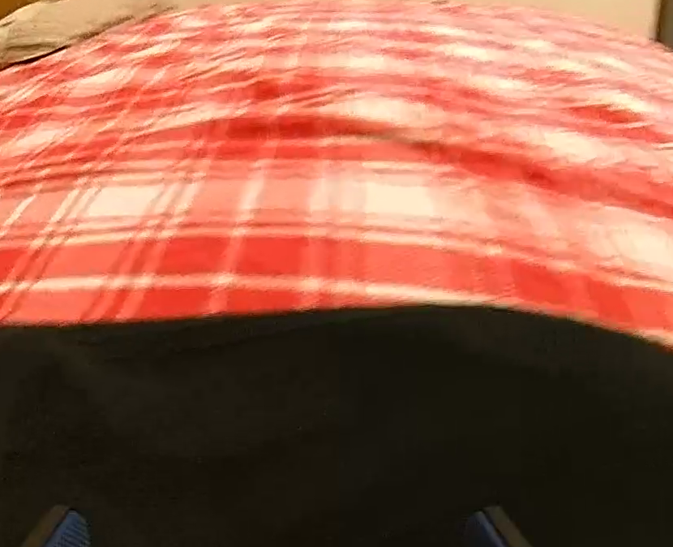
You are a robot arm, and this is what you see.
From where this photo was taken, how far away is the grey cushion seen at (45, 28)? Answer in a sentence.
In this image, the depth of the grey cushion seen at (45, 28) is roughly 878 millimetres.
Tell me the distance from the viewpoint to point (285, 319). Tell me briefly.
Measured from the camera, point (285, 319) is 174 millimetres away.
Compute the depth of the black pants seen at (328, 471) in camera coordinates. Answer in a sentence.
From the viewpoint of this photo, the black pants seen at (328, 471) are 137 millimetres away.
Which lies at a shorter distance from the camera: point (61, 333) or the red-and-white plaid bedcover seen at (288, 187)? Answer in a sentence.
Looking at point (61, 333) and the red-and-white plaid bedcover seen at (288, 187), what sits nearer the lens is point (61, 333).
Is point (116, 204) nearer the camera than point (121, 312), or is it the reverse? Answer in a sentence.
Looking at point (116, 204) and point (121, 312), the camera sits closer to point (121, 312).
